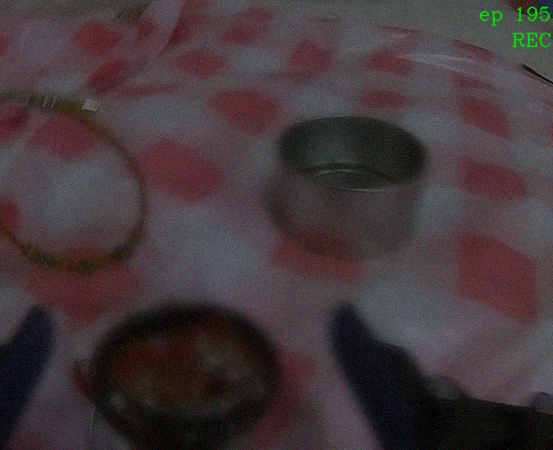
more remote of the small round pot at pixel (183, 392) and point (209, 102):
Point (209, 102).
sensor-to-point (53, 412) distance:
13.8 cm.
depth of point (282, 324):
19.5 cm.
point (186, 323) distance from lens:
16.6 cm.
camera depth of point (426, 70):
44.7 cm.
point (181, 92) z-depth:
34.7 cm.
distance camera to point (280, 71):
45.6 cm.
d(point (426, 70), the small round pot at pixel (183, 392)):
46.1 cm.
